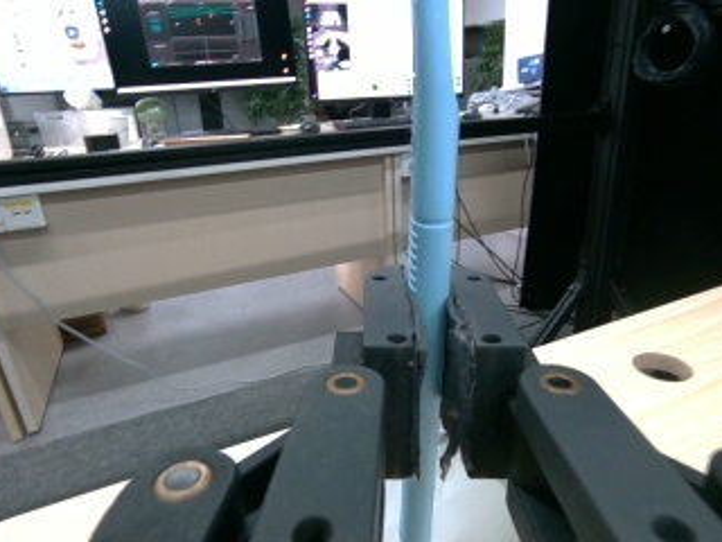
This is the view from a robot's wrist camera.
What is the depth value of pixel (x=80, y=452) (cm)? 135.8
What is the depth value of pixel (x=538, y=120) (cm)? 123.5
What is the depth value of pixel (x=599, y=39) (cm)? 123.4
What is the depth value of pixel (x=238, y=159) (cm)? 94.2
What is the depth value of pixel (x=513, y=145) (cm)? 175.1
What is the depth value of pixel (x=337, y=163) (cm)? 152.0
